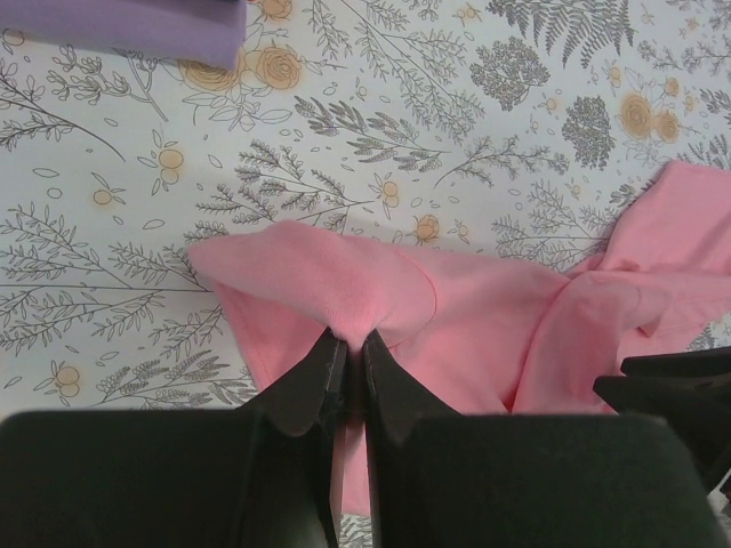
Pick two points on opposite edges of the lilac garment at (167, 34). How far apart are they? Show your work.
Real size ~ 10.3 cm
Endpoints: (38, 34), (243, 34)
Size in the image = 243 - 38 = 205 px
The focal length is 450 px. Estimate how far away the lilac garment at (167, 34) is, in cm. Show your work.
Distance = focal length * real size / size in the image = 450 * 10.3 / 205 = 22.6 cm
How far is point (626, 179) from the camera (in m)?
0.39
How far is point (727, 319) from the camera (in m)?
0.44
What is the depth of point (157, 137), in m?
0.25
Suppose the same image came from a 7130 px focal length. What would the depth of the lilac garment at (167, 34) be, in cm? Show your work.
Distance = focal length * real size / size in the image = 7130 * 10.3 / 205 = 358.2 cm
